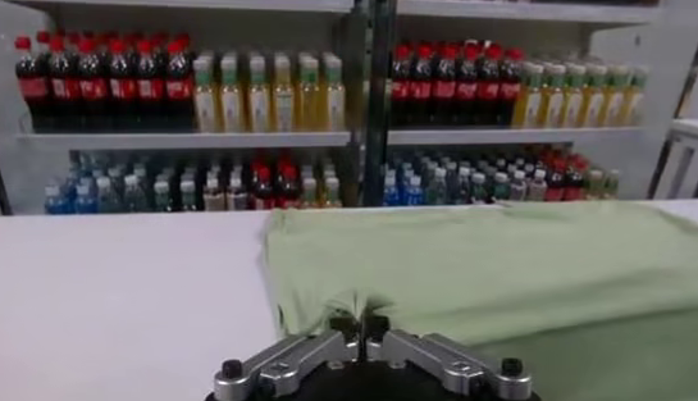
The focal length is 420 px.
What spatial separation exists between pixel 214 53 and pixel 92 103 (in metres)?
0.382

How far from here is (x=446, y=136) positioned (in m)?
1.301

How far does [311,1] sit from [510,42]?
85.7 centimetres

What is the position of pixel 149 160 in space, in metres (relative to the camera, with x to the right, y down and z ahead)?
(-0.653, -0.129, 1.355)

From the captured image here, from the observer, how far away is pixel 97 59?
1.072 m

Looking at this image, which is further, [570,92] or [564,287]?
[570,92]

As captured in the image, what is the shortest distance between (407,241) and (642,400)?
10.28 inches

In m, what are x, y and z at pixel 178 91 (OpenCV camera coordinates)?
(-0.461, -0.293, 1.132)

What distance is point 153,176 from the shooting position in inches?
50.88

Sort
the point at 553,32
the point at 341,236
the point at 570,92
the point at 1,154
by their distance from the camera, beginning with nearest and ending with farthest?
1. the point at 341,236
2. the point at 1,154
3. the point at 570,92
4. the point at 553,32

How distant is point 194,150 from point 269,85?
0.396 meters

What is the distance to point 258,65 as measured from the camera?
1.161 meters

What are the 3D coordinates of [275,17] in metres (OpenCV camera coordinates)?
(-0.237, -0.590, 1.374)

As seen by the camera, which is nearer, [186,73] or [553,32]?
[186,73]

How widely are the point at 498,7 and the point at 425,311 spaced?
1147 millimetres

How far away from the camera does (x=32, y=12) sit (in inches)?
49.88

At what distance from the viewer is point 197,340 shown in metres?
0.323

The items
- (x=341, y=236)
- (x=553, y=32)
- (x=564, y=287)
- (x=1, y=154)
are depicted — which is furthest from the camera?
(x=553, y=32)

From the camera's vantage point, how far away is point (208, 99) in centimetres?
115.1

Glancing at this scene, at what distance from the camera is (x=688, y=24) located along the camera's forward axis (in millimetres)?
1290

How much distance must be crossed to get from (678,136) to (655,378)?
4.300 feet

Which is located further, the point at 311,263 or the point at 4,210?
the point at 4,210

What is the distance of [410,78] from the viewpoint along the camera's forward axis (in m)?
1.256
